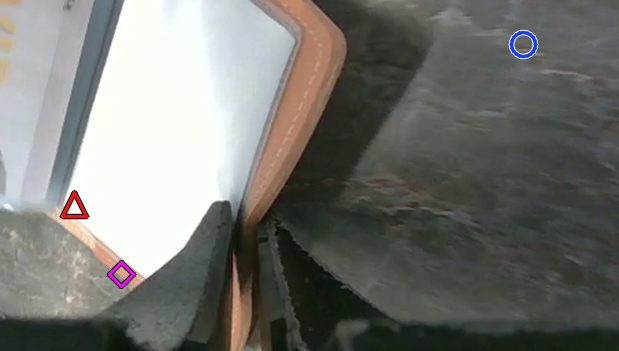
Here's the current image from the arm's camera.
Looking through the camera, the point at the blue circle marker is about 12.0 cm away.
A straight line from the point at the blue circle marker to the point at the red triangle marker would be 12.9 cm long.
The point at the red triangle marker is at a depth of 17.3 cm.
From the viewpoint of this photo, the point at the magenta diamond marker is 17.6 cm away.
